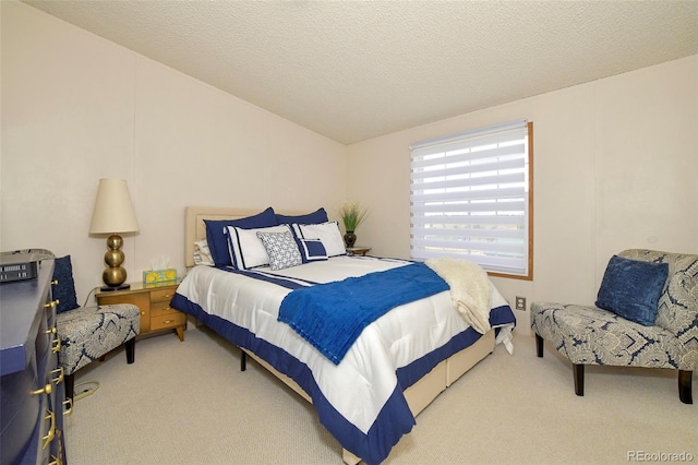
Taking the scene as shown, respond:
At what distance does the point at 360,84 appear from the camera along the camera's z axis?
289cm

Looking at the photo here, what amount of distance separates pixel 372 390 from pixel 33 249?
271 cm

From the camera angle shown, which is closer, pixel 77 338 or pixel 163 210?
pixel 77 338

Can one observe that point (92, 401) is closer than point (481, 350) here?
Yes

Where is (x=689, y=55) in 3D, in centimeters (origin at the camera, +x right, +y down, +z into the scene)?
(261, -136, 222)

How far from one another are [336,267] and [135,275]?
6.39ft

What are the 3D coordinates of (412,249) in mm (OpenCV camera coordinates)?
(858, 227, 3900)

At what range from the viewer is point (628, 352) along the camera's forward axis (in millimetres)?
1829

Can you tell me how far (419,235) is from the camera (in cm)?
380

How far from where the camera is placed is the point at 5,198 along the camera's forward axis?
217cm

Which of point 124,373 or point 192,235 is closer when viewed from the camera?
point 124,373

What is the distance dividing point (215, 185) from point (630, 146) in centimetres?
398

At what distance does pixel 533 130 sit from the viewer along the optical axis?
2900 millimetres

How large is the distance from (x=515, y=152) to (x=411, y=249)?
164cm

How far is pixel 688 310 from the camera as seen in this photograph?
5.89 feet

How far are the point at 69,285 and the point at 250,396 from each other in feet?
5.55

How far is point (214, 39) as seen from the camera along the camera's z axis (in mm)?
2395

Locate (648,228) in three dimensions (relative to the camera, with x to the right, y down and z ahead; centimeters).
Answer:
(249, -3, 241)

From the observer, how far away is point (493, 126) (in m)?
3.11

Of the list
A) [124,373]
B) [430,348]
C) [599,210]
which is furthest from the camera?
[599,210]

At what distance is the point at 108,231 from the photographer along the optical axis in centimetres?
237

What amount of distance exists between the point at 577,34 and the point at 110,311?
12.8 feet

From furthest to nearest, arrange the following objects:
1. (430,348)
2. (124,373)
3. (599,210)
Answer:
(599,210) > (124,373) > (430,348)
